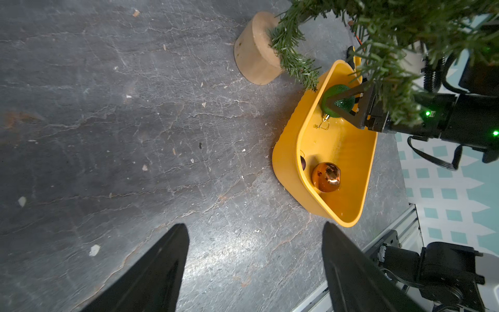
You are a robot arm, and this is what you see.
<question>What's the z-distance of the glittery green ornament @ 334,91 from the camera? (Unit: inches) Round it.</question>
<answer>13 inches</answer>
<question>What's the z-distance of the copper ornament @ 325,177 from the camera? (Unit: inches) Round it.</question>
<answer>12 inches</answer>
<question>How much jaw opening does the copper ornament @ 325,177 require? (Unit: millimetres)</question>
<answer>48 millimetres</answer>
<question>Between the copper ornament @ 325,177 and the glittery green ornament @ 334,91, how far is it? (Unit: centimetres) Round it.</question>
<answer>15 centimetres</answer>
